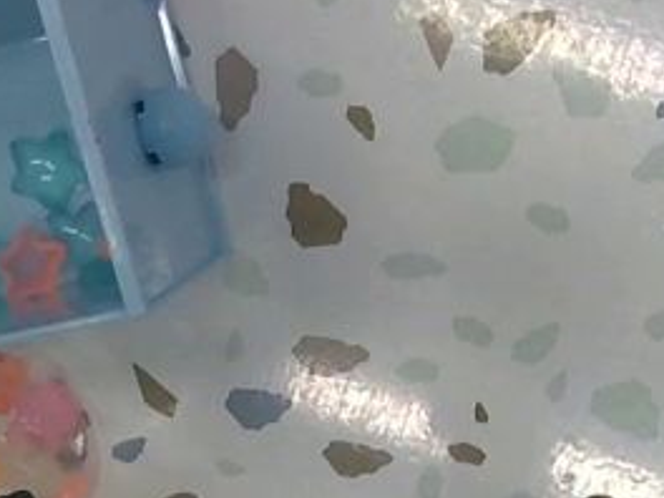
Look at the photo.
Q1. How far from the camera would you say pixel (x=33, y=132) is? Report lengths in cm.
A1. Pixel (x=33, y=132) has a depth from the camera of 28.2 centimeters.

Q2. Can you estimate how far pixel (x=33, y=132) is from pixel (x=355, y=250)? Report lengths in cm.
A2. The straight-line distance between pixel (x=355, y=250) and pixel (x=33, y=132) is 9.6 centimeters.

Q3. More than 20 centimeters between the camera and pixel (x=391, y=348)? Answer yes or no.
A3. Yes

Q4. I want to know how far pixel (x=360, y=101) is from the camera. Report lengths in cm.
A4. The camera depth at pixel (x=360, y=101) is 27.0 centimeters.

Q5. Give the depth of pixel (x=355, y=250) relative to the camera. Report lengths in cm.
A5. Pixel (x=355, y=250) lies at roughly 27.4 centimeters from the camera.

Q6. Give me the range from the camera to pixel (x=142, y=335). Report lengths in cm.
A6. In this image, the depth of pixel (x=142, y=335) is roughly 28.7 centimeters.

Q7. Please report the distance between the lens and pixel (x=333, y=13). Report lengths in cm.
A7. The camera depth at pixel (x=333, y=13) is 26.9 centimeters.

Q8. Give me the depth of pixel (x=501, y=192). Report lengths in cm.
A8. Seen from the camera, pixel (x=501, y=192) lies at a depth of 26.7 centimeters.

